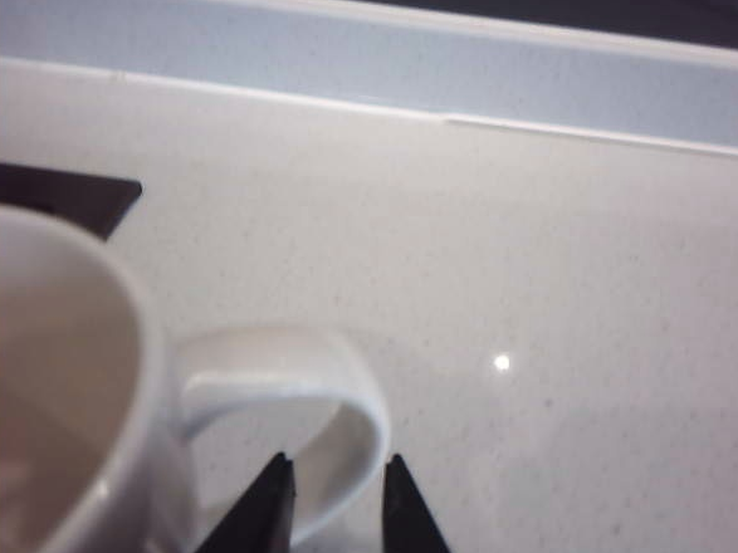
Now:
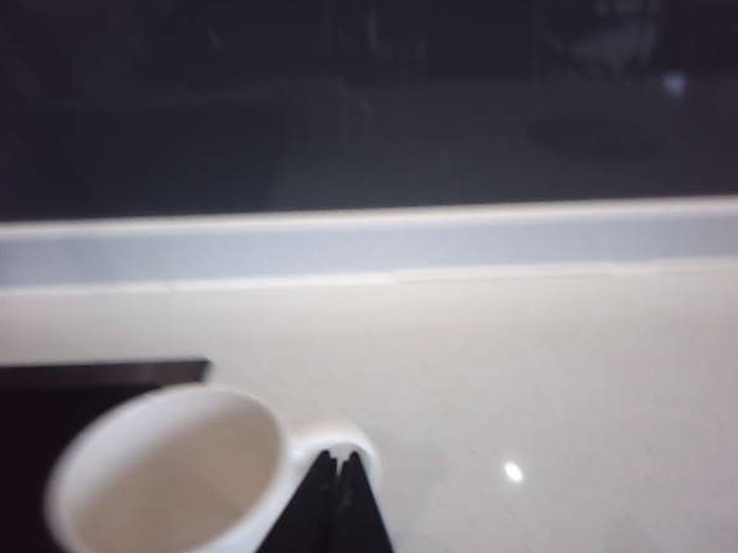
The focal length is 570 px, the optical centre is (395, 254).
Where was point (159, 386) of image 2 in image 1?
[48, 210]
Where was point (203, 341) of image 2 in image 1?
[137, 160]
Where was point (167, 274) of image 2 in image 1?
[110, 54]
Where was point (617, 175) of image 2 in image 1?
out of view
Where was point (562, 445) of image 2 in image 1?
[703, 428]
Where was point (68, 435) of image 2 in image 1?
out of view
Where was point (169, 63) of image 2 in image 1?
out of view
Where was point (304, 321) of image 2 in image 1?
[300, 155]
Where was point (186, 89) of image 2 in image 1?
out of view
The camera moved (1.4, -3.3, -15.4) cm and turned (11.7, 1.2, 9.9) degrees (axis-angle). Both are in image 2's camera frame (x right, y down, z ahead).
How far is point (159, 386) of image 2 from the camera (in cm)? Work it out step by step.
In image 1: (48, 210)
Lens distortion: small
Without the rotation = (48, 210) rotated by (-11.7, -1.2, -9.9) degrees = (33, 390)
Disparity in x = 33 − 159 = -126 px
Pixels from centre = 33 − 395 = -362 px
Depth = (focal length × move right − pixels from centre × move ahead) ÷ disparity = (570 × 1.4 − (-362) × (-15.4)) ÷ (-126) = (798 − 5574.8) ÷ (-126) = -4776.8 ÷ (-126) = 37.9 cm
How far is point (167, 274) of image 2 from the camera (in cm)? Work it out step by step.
In image 1: (110, 54)
Lens distortion: small
Without the rotation = (110, 54) rotated by (-11.7, -1.2, -9.9) degrees = (87, 226)
Disparity in x = 87 − 167 = -80 px
Pixels from centre = 87 − 395 = -308 px
Depth = (focal length × move right − pixels from centre × move ahead) ÷ disparity = (570 × 1.4 − (-308) × (-15.4)) ÷ (-80) = (798 − 4743.2) ÷ (-80) = -3945.2 ÷ (-80) = 49.3 cm
